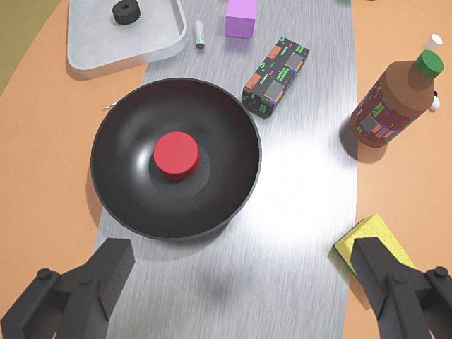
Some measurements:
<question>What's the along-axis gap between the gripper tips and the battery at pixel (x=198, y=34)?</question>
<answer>39.5 cm</answer>
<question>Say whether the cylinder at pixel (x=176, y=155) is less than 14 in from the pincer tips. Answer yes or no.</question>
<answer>yes</answer>
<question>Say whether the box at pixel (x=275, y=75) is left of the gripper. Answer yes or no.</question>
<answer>no</answer>
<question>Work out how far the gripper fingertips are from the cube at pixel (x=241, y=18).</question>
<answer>40.4 cm</answer>
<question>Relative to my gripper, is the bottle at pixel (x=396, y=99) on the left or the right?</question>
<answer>right</answer>
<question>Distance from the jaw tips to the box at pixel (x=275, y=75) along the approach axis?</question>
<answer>33.3 cm</answer>
